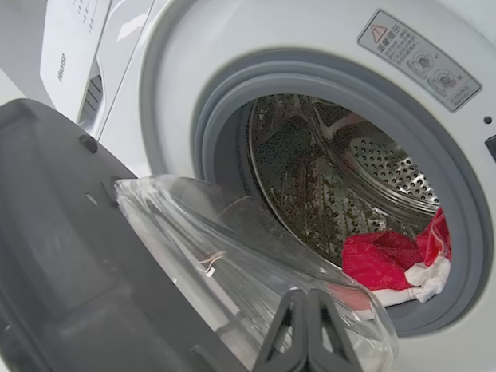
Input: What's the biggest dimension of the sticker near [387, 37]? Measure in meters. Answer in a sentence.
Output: The longest visible dimension of the sticker near [387, 37] is 0.08 meters.
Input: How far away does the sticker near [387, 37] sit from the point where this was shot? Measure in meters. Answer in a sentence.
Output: From where the picture was taken, the sticker near [387, 37] is about 0.26 meters away.
